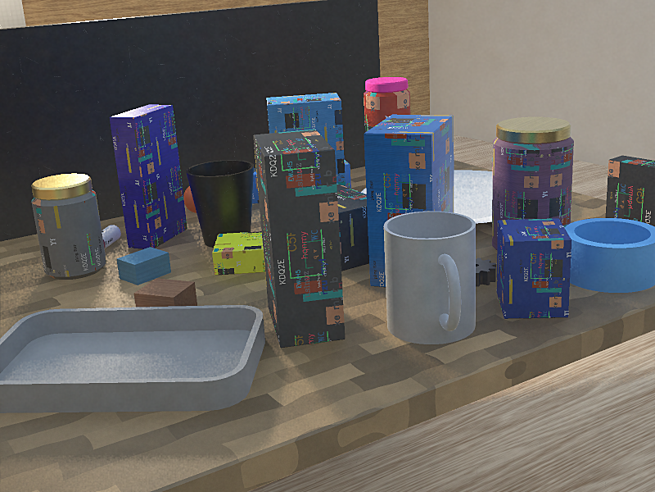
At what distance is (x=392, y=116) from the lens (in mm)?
906

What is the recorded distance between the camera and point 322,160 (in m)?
0.706

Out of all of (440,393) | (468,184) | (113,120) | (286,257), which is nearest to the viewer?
(440,393)

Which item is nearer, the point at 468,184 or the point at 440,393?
the point at 440,393

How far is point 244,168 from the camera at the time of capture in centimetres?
105.3

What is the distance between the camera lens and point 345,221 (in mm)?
915

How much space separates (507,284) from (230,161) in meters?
0.435

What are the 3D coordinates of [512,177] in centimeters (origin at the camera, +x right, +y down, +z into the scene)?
(20.3, -7.5, 90.2)

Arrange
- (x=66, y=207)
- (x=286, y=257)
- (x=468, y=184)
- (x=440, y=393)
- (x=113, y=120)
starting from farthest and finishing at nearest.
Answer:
1. (x=468, y=184)
2. (x=113, y=120)
3. (x=66, y=207)
4. (x=286, y=257)
5. (x=440, y=393)

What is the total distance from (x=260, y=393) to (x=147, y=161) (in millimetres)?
437

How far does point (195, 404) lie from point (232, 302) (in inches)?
8.54

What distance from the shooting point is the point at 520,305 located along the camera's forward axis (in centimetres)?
78.1

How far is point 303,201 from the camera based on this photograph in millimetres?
715

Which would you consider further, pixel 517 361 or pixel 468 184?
pixel 468 184

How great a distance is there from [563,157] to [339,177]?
0.307 meters

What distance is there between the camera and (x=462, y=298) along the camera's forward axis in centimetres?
73.9

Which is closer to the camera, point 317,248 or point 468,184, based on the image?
point 317,248

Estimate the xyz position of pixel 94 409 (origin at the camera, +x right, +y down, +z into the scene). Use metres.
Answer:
(-0.188, 0.132, 0.665)

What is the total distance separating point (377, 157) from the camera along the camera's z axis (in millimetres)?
832

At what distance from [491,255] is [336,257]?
281 mm

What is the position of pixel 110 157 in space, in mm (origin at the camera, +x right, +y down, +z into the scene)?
(-348, -141, 1319)

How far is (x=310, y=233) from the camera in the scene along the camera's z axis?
0.725m

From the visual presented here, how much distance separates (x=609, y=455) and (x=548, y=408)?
0.198 metres
